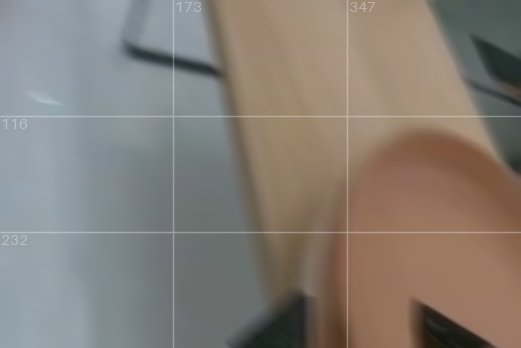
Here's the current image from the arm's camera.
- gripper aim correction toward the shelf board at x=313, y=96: 0 in left / 2 in up.
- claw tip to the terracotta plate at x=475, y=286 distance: 4 in.
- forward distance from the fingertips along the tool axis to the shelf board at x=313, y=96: 4 in.
